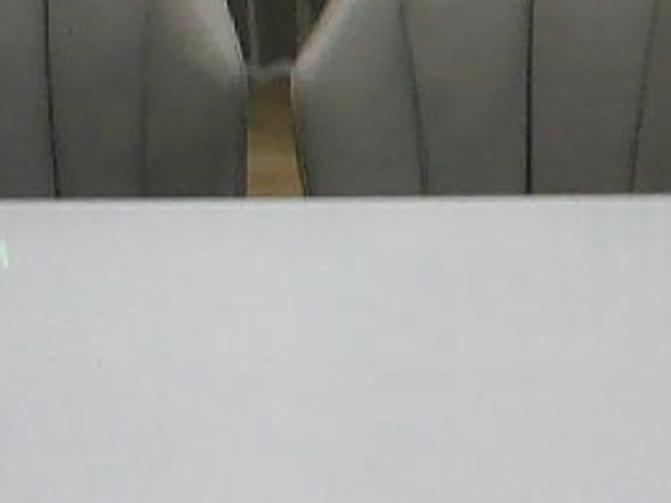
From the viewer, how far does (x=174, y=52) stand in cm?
133.3

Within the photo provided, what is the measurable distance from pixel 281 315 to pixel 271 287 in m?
0.044

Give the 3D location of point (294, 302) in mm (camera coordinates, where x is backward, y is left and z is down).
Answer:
(-768, 25, 31)

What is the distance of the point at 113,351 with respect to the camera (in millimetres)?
725

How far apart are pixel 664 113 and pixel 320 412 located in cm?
72.3

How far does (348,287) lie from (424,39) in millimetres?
581

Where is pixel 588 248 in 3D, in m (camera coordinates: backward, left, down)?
(-0.818, -0.166, -0.002)

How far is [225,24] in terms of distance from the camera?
132.7 cm

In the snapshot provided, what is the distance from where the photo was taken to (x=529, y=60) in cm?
132.3

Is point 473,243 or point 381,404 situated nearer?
point 381,404

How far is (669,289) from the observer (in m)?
0.751

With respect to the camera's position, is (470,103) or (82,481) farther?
(470,103)

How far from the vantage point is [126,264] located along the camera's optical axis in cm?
84.1

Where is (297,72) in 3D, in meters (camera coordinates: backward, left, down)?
(-1.265, 0.037, -0.175)

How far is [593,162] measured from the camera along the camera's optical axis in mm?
1305

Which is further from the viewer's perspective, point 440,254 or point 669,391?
point 440,254

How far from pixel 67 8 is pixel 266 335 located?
31.41 inches

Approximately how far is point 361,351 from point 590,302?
0.145 metres

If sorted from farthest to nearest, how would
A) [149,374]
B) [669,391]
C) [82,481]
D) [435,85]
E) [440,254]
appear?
[435,85] > [440,254] > [149,374] > [669,391] > [82,481]

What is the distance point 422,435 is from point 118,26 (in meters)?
0.884

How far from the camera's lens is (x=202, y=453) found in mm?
615

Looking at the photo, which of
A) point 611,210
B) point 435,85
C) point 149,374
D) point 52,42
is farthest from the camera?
point 52,42

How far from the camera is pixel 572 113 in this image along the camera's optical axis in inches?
51.37
